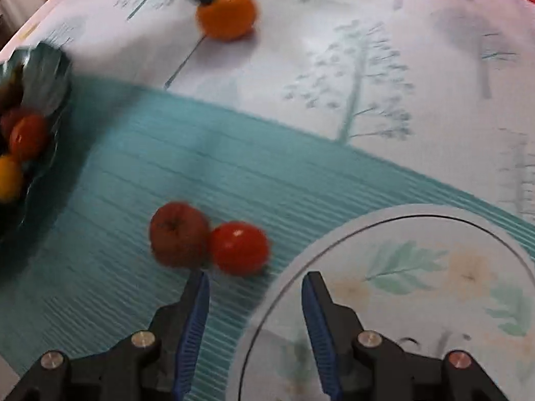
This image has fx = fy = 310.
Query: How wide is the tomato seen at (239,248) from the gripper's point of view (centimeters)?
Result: 2.9 centimeters
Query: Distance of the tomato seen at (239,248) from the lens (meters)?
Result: 0.136 meters
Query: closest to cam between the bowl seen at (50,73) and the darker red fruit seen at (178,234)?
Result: the darker red fruit
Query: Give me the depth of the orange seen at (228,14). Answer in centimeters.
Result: 19.1 centimeters
